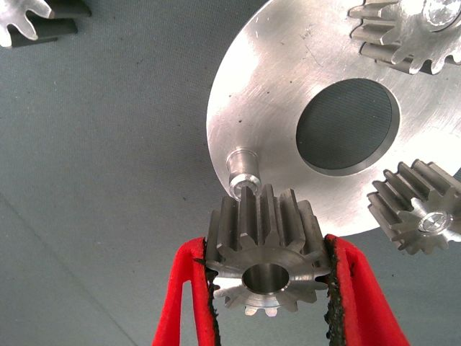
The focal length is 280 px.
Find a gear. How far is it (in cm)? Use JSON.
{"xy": [265, 253], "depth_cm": 8.2}
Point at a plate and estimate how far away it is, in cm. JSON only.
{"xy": [288, 86], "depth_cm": 12.6}
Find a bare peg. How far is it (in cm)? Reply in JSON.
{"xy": [242, 171], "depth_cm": 12.4}
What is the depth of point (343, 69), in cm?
12.2
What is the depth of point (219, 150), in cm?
14.1
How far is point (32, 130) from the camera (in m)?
0.140
